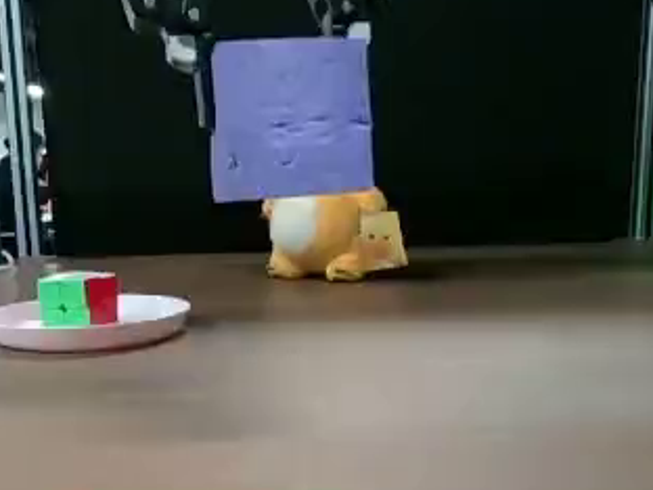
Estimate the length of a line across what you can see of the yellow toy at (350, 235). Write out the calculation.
Real size ≈ 16.2 cm
Opposite edges: (274, 243), (399, 231)
Apparent size = sqrt((399 - 274)^2 + (243 - 231)^2) = 126 px
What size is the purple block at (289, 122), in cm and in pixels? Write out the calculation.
Real size ≈ 7.4 cm
Opposite edges: (285, 39), (294, 196)
Apparent size = sqrt((294 - 285)^2 + (196 - 39)^2) = 157 px
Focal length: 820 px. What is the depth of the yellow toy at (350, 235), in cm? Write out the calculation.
Distance = focal length * real size / apparent size = 820 * 16.2 / 126 = 105.4 cm
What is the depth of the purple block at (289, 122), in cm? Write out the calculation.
Distance = focal length * real size / apparent size = 820 * 7.4 / 157 = 38.6 cm
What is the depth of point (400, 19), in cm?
144.7
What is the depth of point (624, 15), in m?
1.435
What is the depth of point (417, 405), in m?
0.465
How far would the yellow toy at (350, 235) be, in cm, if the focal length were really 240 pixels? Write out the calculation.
Distance = focal length * real size / apparent size = 240 * 16.2 / 126 = 30.9 cm
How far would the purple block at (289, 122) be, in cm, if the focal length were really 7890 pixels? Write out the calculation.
Distance = focal length * real size / apparent size = 7890 * 7.4 / 157 = 371.9 cm
